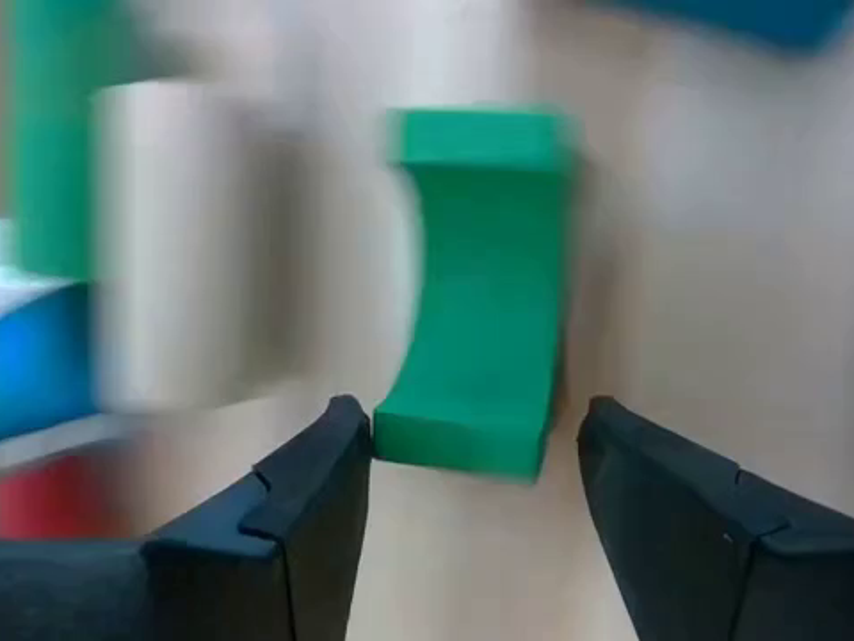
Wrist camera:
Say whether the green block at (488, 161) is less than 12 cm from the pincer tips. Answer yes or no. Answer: yes
